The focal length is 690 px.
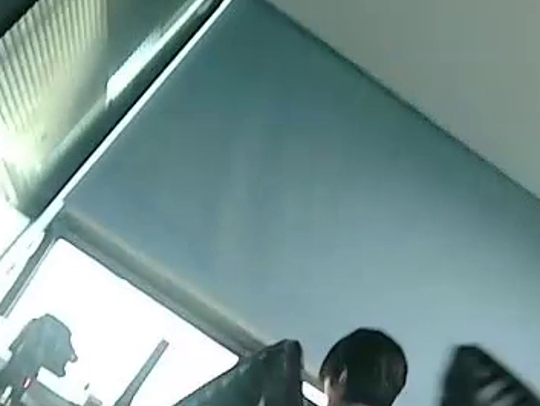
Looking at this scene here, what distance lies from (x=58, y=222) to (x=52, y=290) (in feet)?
0.65

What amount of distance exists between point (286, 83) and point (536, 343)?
3.904ft

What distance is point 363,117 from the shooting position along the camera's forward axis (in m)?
2.27

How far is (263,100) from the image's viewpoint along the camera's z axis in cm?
224.0

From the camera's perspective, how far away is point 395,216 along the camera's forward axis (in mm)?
2210

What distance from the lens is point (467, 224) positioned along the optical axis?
2.22 meters

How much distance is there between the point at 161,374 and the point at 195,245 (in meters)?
0.40

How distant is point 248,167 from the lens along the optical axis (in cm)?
219.3

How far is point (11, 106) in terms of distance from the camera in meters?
1.55

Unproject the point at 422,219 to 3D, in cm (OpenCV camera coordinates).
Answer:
(49.9, 5.3, 221.5)

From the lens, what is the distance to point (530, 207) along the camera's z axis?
88.78 inches

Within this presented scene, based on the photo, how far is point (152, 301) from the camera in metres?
2.11

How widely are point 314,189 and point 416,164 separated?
14.01 inches

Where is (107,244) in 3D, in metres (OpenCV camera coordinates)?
(-0.474, 0.124, 2.098)

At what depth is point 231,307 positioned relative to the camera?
2.10m

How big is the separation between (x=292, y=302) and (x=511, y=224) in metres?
0.78

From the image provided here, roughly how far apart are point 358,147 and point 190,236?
0.61 metres

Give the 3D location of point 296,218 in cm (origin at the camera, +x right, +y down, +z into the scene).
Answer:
(8.1, 4.8, 217.7)
